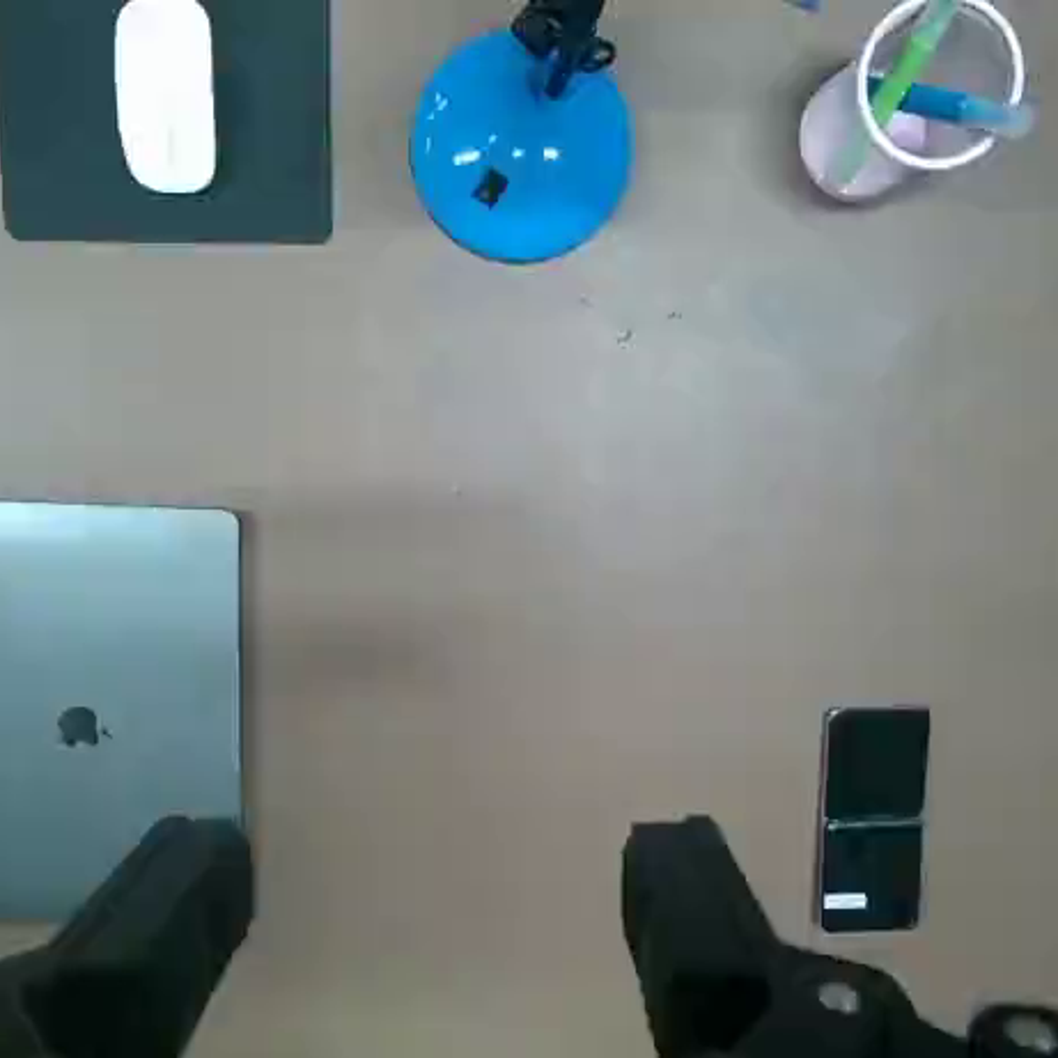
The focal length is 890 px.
> Were the silver laptop and the black phone swapped, would the camera then see the black phone to the left or right of the silver laptop?
Left.
> Would the black phone appear on the right or left if this photo were shown unmirrored?
Right.
> Sliding the white mouse away from the blue desk lamp? Push it left or right, as the camera sees it?
Left.
> For a loop over y counting down from height-1 in top-left-origin pixel coordinates, which is reached first, the blue desk lamp or the silver laptop?
The silver laptop.
